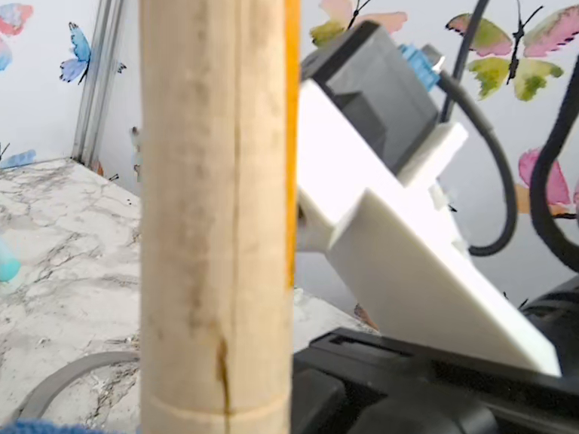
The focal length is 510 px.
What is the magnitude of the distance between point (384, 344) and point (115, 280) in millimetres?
465

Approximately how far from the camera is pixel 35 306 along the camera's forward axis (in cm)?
45.9

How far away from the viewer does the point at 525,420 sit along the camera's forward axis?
111 mm

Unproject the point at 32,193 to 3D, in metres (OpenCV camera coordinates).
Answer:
(-0.355, -0.030, 0.645)

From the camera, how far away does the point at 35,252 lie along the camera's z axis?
0.533 meters

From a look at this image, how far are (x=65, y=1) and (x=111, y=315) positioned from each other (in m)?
0.469

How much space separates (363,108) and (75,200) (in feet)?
2.141

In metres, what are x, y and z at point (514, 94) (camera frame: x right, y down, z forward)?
(0.246, -0.132, 0.633)

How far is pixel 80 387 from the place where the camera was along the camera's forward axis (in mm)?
397

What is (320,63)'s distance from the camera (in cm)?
10.6

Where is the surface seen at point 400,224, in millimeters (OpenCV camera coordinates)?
(22, 1, 112)

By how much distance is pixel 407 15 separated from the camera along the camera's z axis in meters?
0.647

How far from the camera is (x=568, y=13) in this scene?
597mm

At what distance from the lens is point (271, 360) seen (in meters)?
0.063

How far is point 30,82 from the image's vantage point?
694 millimetres
